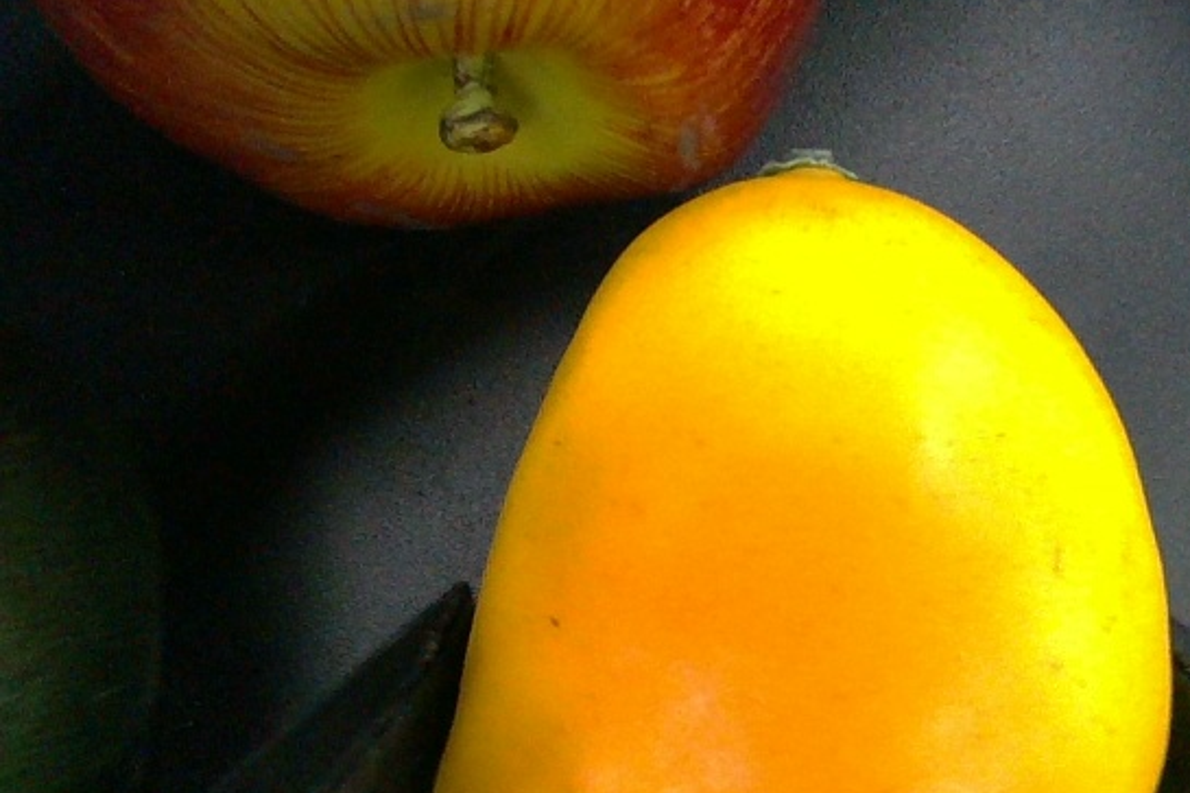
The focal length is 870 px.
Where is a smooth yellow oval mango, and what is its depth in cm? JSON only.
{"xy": [808, 577], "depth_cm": 6.6}
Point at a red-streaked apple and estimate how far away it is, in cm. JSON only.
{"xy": [413, 29], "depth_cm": 6.2}
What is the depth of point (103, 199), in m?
0.11
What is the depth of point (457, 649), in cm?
8.8
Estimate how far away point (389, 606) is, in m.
0.11
